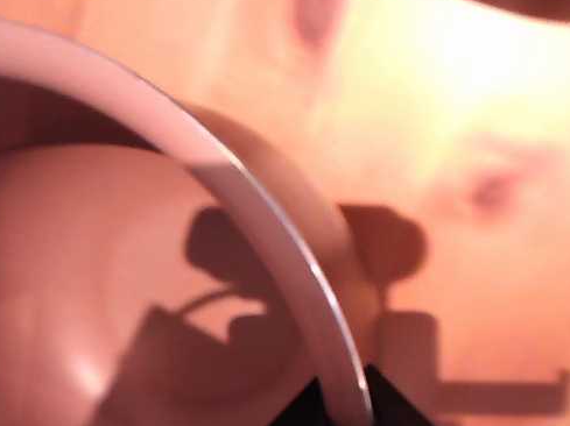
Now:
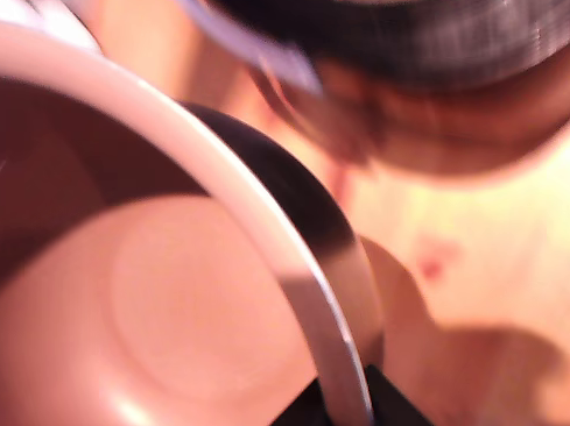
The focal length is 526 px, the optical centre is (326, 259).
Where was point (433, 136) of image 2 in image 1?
out of view
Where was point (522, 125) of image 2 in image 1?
out of view
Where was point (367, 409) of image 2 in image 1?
on the gripper
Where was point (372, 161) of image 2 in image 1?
out of view
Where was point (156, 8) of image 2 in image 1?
out of view
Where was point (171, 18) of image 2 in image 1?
out of view
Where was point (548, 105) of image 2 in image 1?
out of view
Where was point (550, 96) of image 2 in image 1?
out of view
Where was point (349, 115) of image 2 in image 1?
out of view
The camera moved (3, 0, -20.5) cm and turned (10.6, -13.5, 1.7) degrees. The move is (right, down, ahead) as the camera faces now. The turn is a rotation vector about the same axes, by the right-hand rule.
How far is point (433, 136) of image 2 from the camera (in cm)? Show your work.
Same point in image 1: out of view, so can't triangulate
Depth by eye ~ 38.8 cm
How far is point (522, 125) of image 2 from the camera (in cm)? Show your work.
Same point in image 1: out of view, so can't triangulate
Depth by eye ~ 36.6 cm
